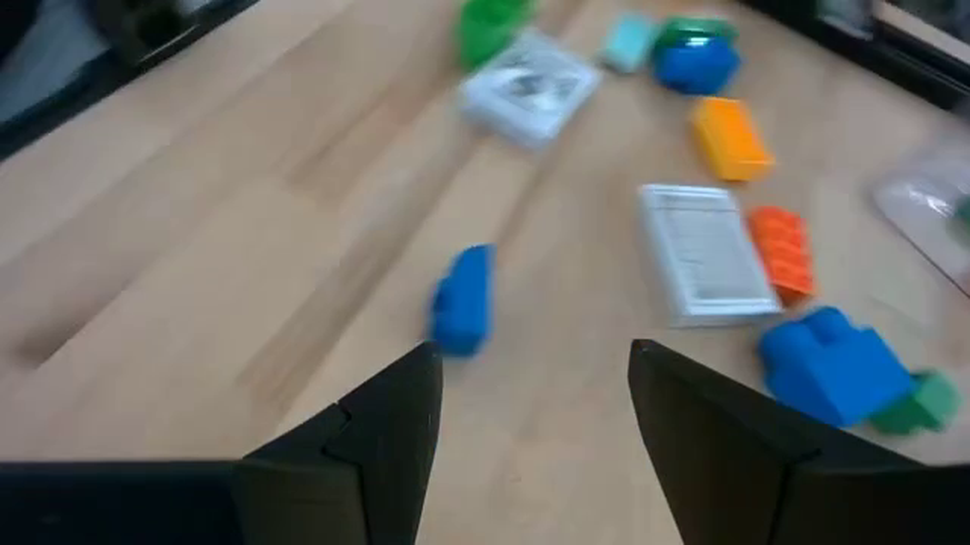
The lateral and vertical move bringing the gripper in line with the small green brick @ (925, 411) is 0.228 m to the right and 0.106 m down.
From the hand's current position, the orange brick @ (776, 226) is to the right.
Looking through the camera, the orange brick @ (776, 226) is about 0.319 m away.
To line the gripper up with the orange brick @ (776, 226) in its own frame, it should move 0.180 m to the right and 0.027 m down.
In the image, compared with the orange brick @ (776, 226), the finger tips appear lower.
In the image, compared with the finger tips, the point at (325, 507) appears lower.
